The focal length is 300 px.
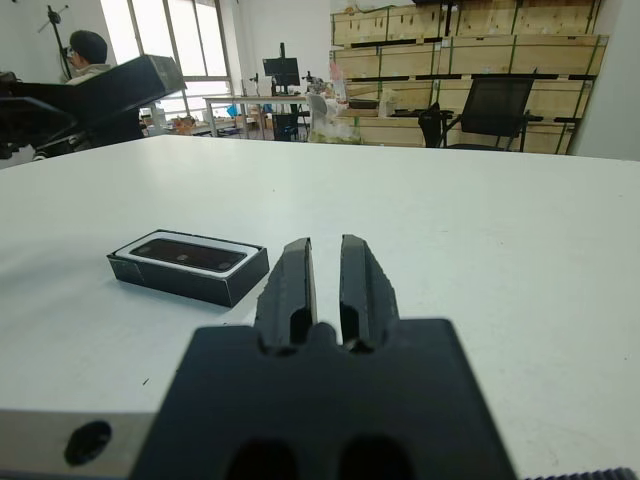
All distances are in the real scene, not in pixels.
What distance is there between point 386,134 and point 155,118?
2.662 meters

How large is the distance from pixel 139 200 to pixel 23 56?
3584mm

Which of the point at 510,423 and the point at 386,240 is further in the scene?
the point at 386,240

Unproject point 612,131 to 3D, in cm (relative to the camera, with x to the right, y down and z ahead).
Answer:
(183.7, -81.6, 188.1)

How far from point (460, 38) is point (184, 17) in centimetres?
373.4

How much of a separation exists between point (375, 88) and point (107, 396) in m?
2.941

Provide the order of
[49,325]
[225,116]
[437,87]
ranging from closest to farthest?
[49,325] < [437,87] < [225,116]

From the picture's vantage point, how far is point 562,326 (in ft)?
0.559

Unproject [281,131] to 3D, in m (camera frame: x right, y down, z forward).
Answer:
(-0.620, -1.583, 3.749)

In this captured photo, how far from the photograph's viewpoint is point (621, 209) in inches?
12.94

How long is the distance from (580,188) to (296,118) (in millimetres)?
3734

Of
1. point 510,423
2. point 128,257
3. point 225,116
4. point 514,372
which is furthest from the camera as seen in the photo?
point 225,116

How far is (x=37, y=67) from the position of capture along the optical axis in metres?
2.537

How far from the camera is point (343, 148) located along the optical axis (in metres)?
0.684

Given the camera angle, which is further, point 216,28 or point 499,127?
point 216,28

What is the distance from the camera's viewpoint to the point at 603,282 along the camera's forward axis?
0.678 ft

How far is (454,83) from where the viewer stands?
2.288 meters

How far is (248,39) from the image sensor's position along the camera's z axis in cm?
400.8

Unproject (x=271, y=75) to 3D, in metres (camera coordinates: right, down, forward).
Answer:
(-0.703, -2.156, 3.525)

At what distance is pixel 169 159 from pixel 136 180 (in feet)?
0.547

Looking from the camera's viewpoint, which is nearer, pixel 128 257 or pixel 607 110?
pixel 128 257

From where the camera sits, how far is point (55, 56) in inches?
104.34

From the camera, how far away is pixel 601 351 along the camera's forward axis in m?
0.154
